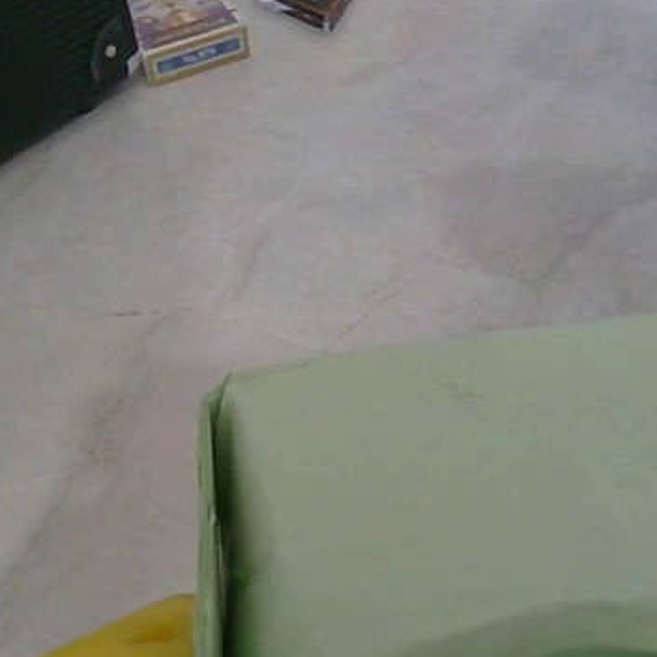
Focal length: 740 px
Which way does the paper box near (452, 521) need to move, left or right, to be horizontally centred in the photo? left
I need the gripper to get closer to the paper box near (452, 521). In the image, should it go down or up? up
